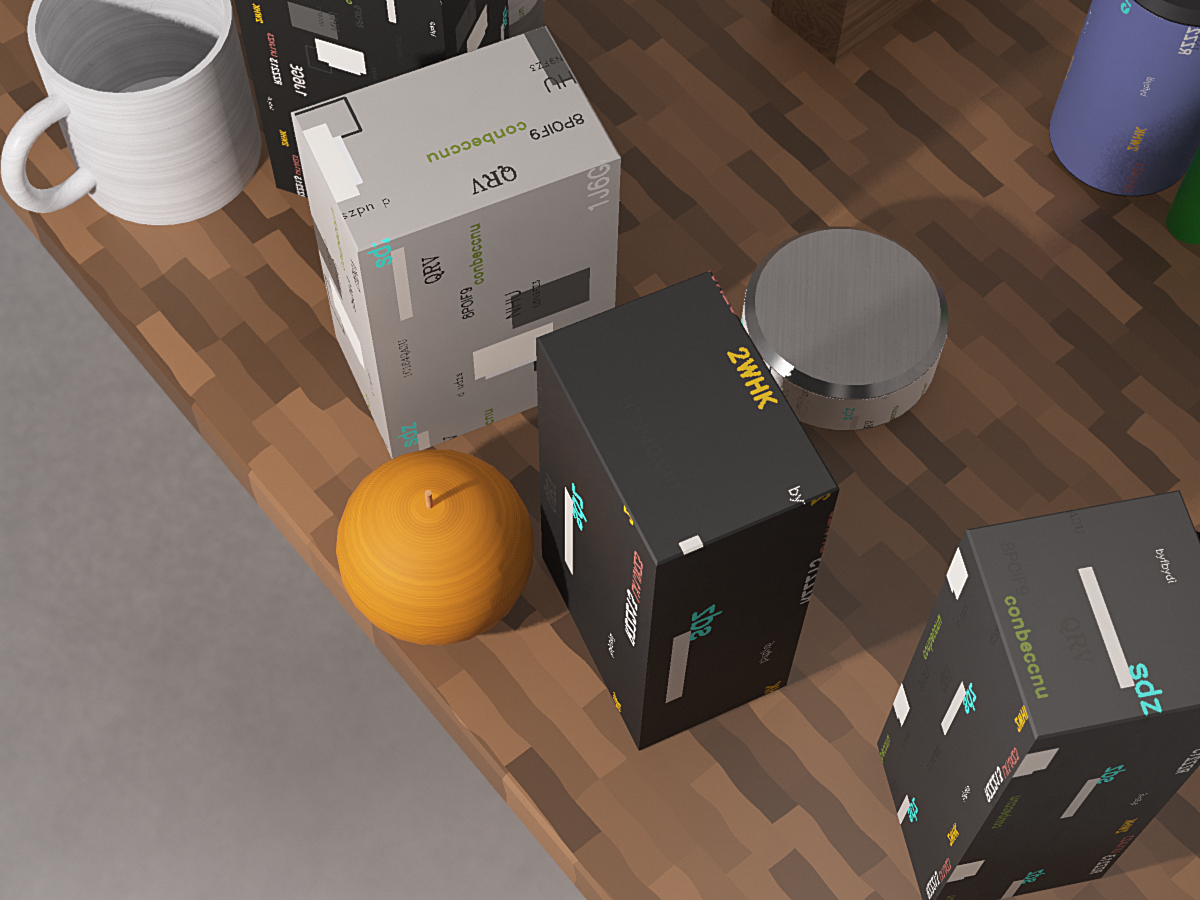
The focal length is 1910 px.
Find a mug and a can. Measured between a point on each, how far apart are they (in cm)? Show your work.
Mug: at (145, 134), depth: about 79.0 cm
Can: at (847, 325), depth: about 78.5 cm
Gap in the image plane: about 30.1 cm
Depth gap = 79.0 - 78.5 = 0.5 cm
Distance = sqrt(gap in the image plane^2 + depth gap^2) = sqrt(30.1^2 + 0.5^2) = 30.1 cm
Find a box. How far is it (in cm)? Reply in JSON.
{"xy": [677, 505], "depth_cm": 59.4}
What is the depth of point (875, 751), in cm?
73.4
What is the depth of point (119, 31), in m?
0.847
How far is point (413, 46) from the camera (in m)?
0.732
